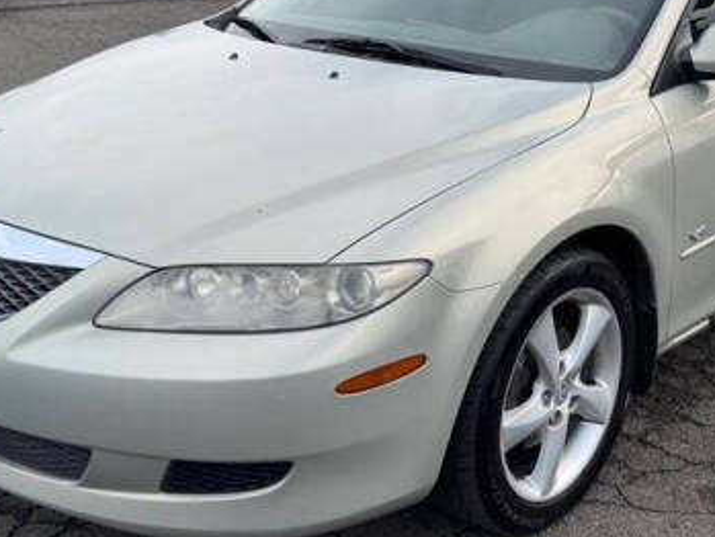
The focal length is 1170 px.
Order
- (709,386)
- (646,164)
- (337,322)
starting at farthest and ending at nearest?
(709,386) > (646,164) > (337,322)

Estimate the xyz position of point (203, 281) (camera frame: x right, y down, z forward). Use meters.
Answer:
(-0.31, 0.02, 2.45)

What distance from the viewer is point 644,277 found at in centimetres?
308

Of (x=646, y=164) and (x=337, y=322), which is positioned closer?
(x=337, y=322)

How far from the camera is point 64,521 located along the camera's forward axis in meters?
3.10

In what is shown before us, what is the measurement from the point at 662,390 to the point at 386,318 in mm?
1657

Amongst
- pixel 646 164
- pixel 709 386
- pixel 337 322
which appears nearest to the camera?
pixel 337 322

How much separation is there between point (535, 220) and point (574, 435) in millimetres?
694

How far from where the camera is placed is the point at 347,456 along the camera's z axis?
8.06ft

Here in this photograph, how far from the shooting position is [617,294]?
2.97m

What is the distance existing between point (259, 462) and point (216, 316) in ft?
0.99

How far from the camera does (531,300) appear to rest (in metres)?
2.68

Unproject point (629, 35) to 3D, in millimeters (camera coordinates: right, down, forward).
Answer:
(761, -649, 3189)

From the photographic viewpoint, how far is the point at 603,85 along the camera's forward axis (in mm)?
3016

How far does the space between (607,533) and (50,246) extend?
4.99 ft

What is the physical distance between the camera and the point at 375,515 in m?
2.56

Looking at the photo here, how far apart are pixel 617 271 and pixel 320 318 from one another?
97 cm

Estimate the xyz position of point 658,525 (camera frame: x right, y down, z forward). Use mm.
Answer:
(771, 656, 3000)

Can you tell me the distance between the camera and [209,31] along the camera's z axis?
12.7 ft

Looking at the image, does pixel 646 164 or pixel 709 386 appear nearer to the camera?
pixel 646 164

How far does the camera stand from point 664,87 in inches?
123

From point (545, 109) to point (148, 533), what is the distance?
1.35 meters

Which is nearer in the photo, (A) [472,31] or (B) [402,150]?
(B) [402,150]
